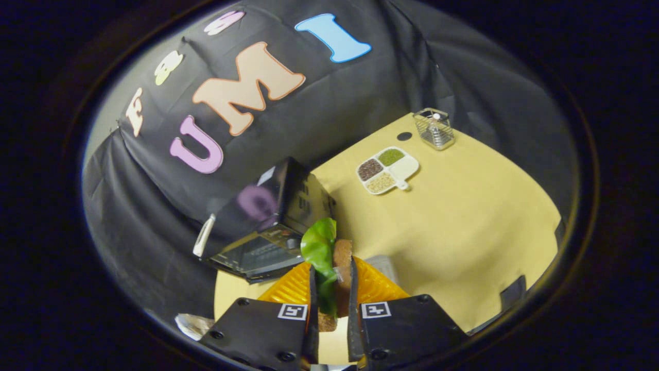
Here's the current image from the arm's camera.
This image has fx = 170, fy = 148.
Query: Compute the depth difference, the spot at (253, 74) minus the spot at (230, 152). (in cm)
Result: -21.4 centimeters.
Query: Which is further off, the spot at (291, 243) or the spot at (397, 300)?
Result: The spot at (291, 243).
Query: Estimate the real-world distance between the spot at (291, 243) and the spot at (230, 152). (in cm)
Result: 58.6 centimeters.
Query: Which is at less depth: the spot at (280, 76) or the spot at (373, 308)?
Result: The spot at (373, 308).
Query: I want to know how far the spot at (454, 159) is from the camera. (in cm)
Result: 32.1 centimeters.
